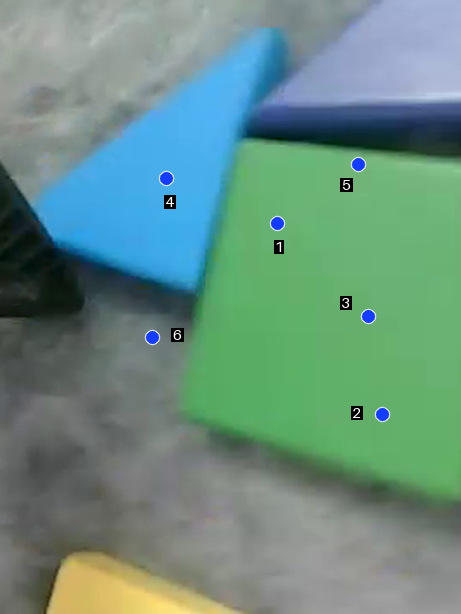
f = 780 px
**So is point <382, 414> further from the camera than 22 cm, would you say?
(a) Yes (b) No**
b

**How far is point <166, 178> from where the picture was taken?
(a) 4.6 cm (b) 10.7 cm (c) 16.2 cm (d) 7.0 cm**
b

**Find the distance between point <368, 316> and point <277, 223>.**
1.7 cm

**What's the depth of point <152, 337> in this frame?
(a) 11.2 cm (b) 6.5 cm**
a

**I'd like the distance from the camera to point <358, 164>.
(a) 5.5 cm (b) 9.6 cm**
b

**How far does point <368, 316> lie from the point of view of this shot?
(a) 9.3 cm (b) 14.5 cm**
a

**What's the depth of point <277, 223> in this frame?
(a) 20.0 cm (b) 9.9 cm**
b

